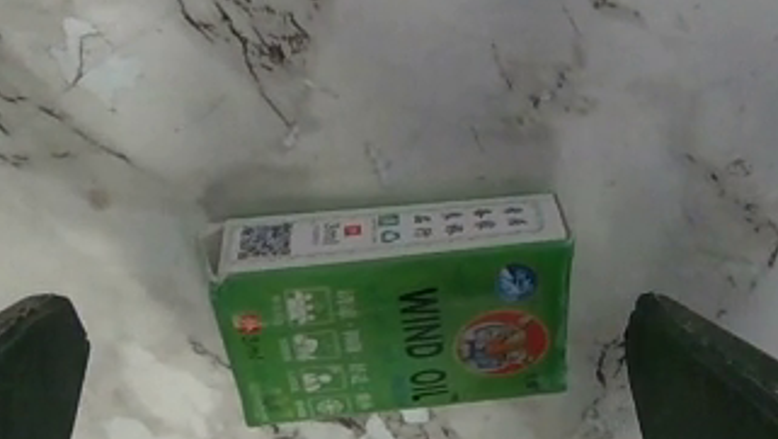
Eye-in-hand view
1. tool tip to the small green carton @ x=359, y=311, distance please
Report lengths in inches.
The small green carton @ x=359, y=311 lies roughly 0.1 in from the fingertips.
